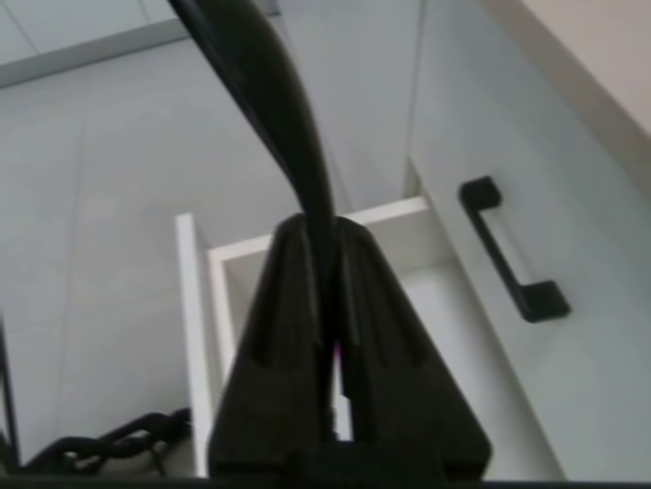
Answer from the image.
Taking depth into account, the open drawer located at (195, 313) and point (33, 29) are 140.0 centimetres apart.
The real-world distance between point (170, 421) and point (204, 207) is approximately 56.7 centimetres.
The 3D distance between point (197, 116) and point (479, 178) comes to 115.7 centimetres.
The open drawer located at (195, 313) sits 38.6 centimetres from the camera.
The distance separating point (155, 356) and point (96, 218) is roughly 46.0 centimetres.
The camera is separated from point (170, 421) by 68.1 centimetres.
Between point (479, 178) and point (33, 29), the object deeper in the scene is point (33, 29).
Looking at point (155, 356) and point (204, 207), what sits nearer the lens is point (155, 356).
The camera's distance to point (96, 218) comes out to 114.4 centimetres.
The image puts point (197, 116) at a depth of 128.1 centimetres.
